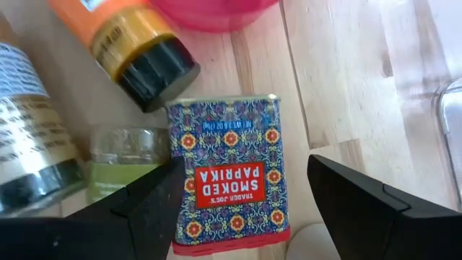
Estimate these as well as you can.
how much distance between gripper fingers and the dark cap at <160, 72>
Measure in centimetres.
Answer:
6.7 centimeters.
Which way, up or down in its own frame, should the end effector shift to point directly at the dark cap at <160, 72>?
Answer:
Up.
